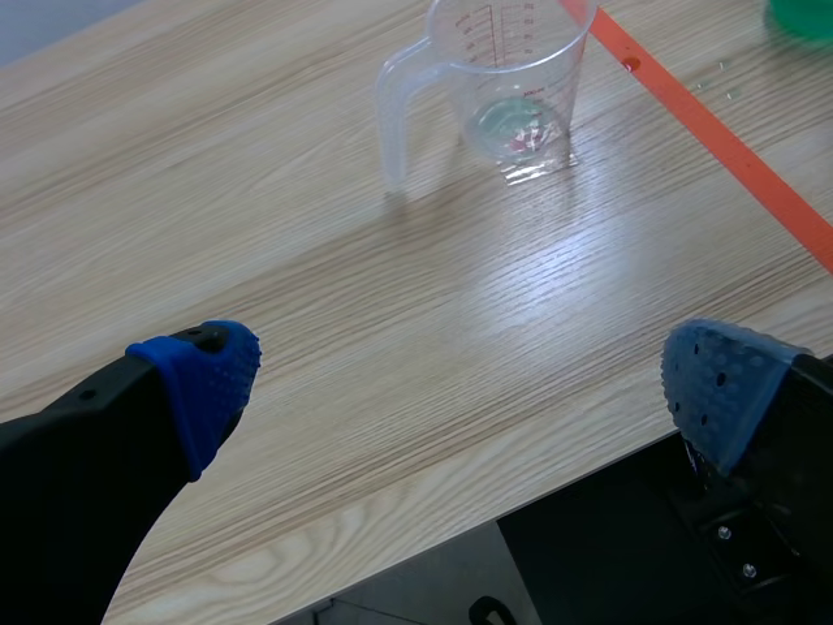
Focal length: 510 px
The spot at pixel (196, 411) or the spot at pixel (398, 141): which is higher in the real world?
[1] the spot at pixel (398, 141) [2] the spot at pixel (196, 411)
2
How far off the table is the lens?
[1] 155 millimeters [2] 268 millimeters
2
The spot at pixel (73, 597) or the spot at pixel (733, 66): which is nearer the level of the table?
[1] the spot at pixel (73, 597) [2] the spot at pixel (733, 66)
2
